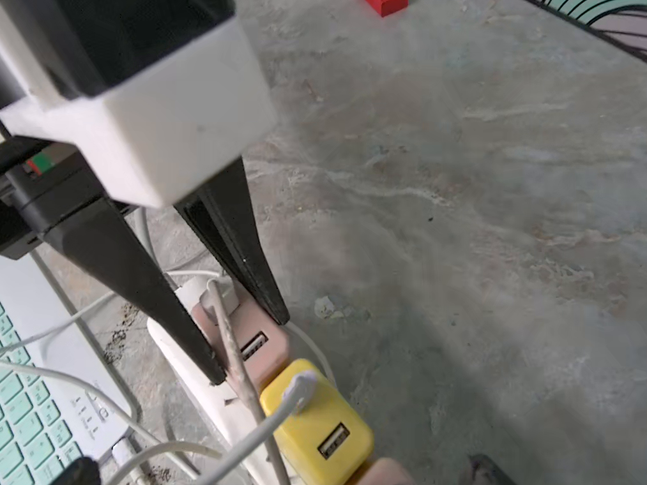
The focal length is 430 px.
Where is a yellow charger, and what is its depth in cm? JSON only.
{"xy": [324, 440], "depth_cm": 16.5}
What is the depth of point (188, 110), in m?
0.078
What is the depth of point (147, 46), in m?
0.073
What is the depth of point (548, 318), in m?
0.246
